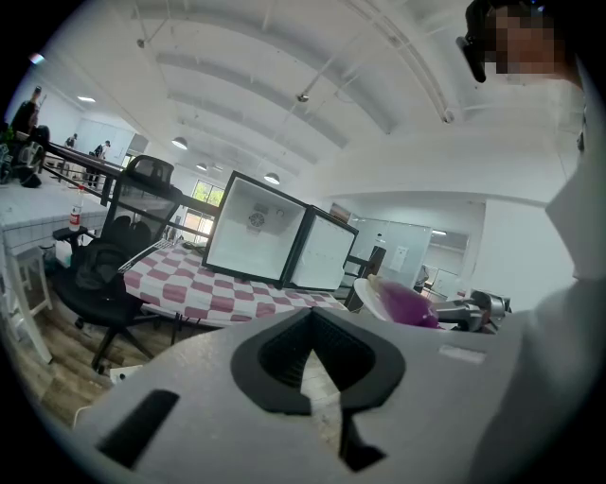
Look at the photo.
Query: I need to know: is the spot at [390, 235] over 200 centimeters from the camera? True or false?
Result: True.
Query: Depth-wise, the spot at [284, 227] or the spot at [437, 212]: which comes first?
Result: Closer: the spot at [284, 227]
Query: Looking at this photo, what's the depth of the spot at [249, 259]?
Result: It's 91 centimeters away.
Query: How far does the spot at [334, 336] lie from the point of view of this shot?
Result: Roughly 8 centimeters.
